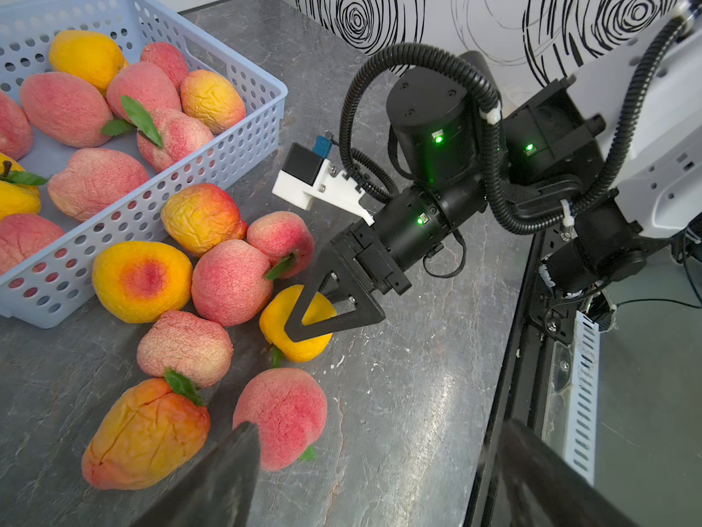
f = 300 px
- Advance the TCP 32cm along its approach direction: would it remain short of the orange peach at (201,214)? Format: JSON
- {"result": false}
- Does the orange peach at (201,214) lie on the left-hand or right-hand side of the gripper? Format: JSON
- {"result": "left"}
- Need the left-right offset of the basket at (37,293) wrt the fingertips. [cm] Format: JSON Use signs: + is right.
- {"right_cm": -25.9}
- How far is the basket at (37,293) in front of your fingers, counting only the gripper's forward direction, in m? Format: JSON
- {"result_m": 0.129}
